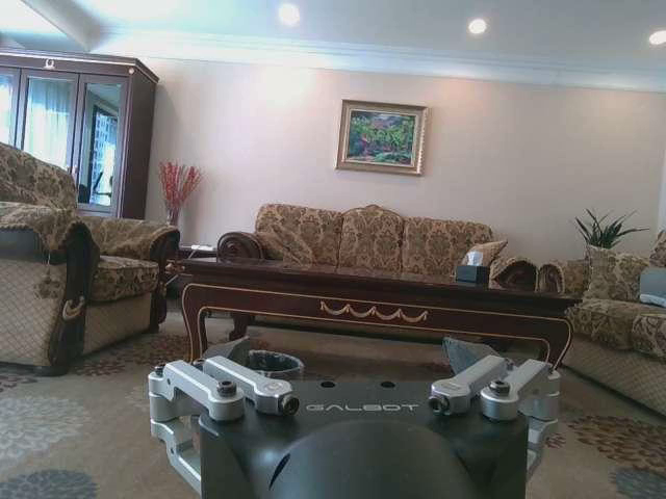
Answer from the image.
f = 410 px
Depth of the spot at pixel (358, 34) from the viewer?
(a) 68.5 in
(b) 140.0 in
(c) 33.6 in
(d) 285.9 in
b
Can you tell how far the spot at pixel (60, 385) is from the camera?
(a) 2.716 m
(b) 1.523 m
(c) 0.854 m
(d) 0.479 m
b
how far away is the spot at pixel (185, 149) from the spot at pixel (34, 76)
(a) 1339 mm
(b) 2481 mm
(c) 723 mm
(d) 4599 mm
a
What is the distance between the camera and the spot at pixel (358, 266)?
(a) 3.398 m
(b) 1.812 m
a
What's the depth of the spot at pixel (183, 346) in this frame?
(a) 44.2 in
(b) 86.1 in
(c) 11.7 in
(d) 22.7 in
b
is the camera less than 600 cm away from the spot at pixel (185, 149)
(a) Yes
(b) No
a
